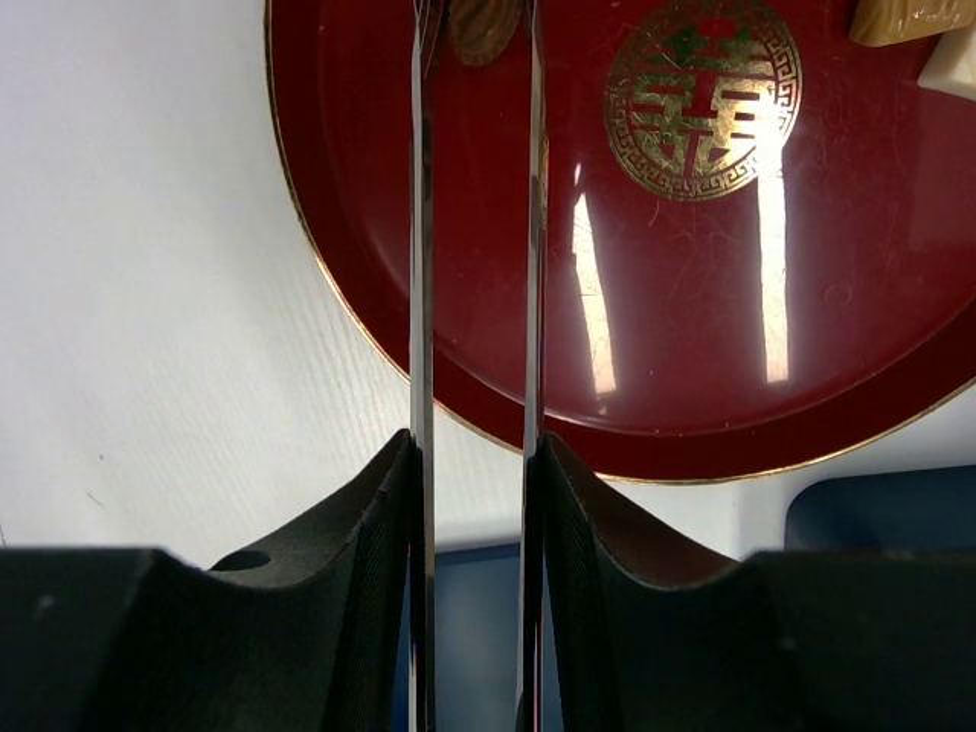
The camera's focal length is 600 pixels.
Which way, left or right, should the red plate at (760, 305) be pushed, as seen from the camera, to bring it to the middle of the picture?

left

Is the horizontal gap from the tan chocolate at (882, 22) to the left edge bigger than half the image width?

yes

In the camera image, if the gripper moves a little to the right, is it moving away from or toward the tan chocolate at (882, 22)?

toward

